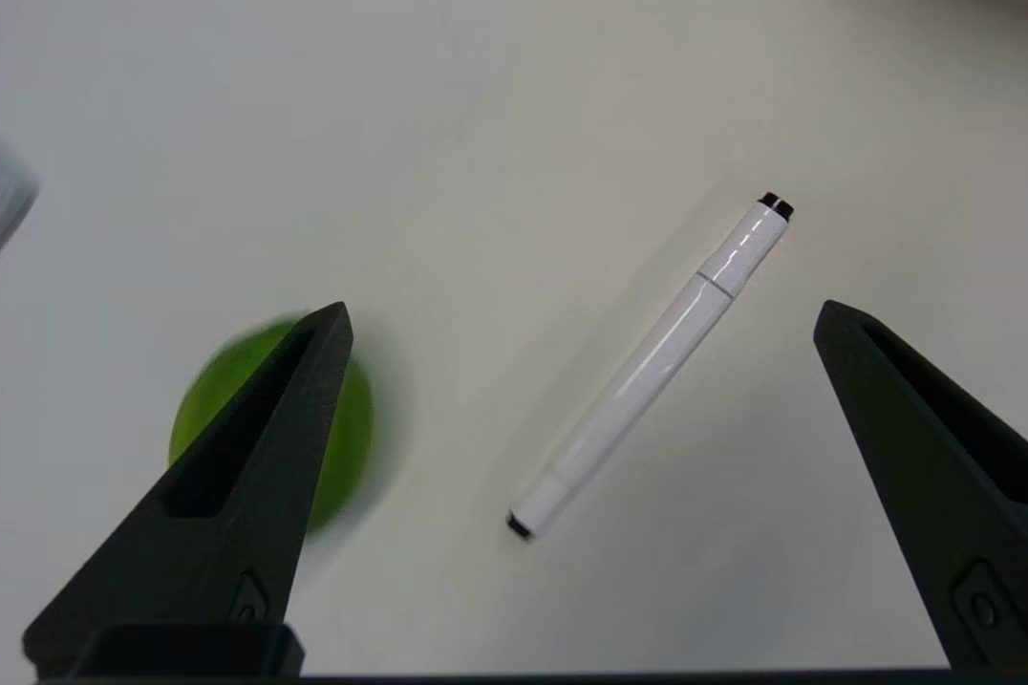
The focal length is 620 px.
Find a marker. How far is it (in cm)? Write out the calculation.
Pixel: (708, 294)
Edges: (519, 534), (782, 200)
Size in the image = √((782 − 519)² + (534 − 200)²) = 425 px
True size ≈ 16.0 cm
Depth = focal length × true size / size in the image = 620 × 16.0 / 425 = 23.3 cm
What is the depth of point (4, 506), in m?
0.30
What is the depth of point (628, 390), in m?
0.23
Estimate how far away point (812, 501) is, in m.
0.22
